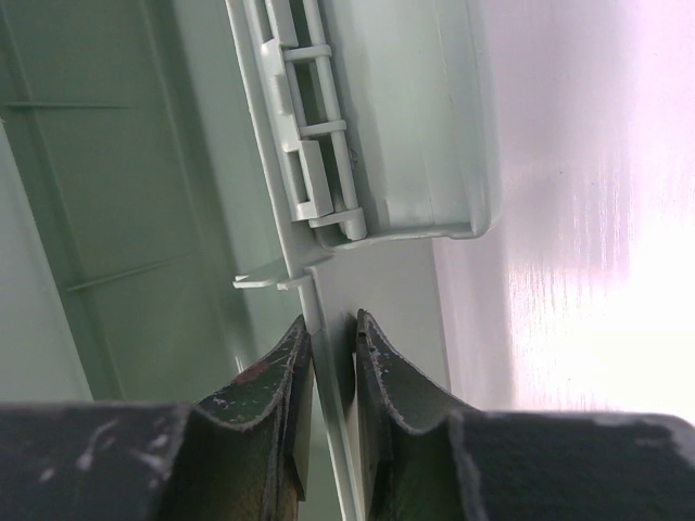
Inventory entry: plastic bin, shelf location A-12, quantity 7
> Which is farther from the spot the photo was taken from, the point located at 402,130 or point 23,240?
That would be point 23,240.
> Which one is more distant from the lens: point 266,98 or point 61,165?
Point 61,165, I'd say.
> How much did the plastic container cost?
Can't tell its price from a photo.
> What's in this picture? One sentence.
Two dark gripper fingers are closed around the thin edge of a grey-green plastic piece, with a hinge-like part above them and a pale, shiny surface on the right.
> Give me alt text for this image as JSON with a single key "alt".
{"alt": "Dark gripper fingers at the edge of a grey-green plastic container with a hinge-like fitting"}
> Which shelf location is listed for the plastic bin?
Shelf A-12
